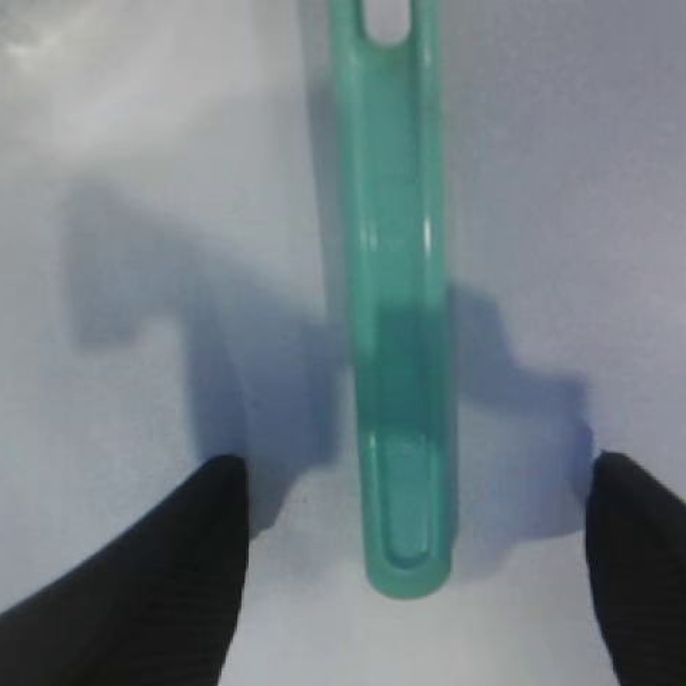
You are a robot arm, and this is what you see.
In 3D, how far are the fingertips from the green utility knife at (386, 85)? It measures 72 millimeters.
